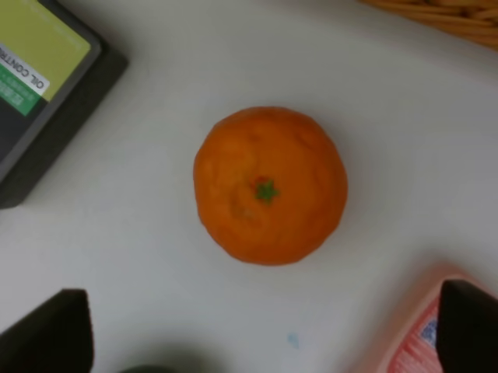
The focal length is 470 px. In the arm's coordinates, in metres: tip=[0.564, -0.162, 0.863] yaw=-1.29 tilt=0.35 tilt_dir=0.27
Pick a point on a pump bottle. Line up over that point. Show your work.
Pump bottle: pixel (39, 86)
Going straight down, the gripper lands at: (257, 255)
Error right in the picture: about -0.096 m
Error up in the picture: about 0.074 m
Picture right, in the arm's axes = (cos(yaw), sin(yaw)) = (cos(-1.29), sin(-1.29)) = (0.277, -0.961)
Picture up, in the arm's axes = (-sin(yaw), cos(yaw)) = (0.961, 0.277)
Move = error right * picture right + error up * picture up = -0.096 * (0.277, -0.961) + 0.074 * (0.961, 0.277) = (0.045, 0.113) m
Goal = tip + move = (0.564, -0.162) + (0.045, 0.113) = (0.609, -0.049) m
Distance to move = sqrt(0.045^2 + 0.113^2) = 0.122 m
Lined up before the move (within 0.02 m)? 0.122 >= 0.02, so no
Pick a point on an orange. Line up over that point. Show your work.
Orange: pixel (270, 186)
Going straight down, the gripper lands at: (257, 255)
Error right in the picture: about 0.005 m
Error up in the picture: about 0.030 m
Picture right, in the arm's axes = (cos(yaw), sin(yaw)) = (cos(-1.29), sin(-1.29)) = (0.277, -0.961)
Picture up, in the arm's axes = (-sin(yaw), cos(yaw)) = (0.961, 0.277)
Move = error right * picture right + error up * picture up = 0.005 * (0.277, -0.961) + 0.030 * (0.961, 0.277) = (0.030, 0.004) m
Goal = tip + move = (0.564, -0.162) + (0.030, 0.004) = (0.594, -0.158) m
Distance to move = sqrt(0.030^2 + 0.004^2) = 0.030 m
Lined up before the move (within 0.02 m)? 0.030 >= 0.02, so no
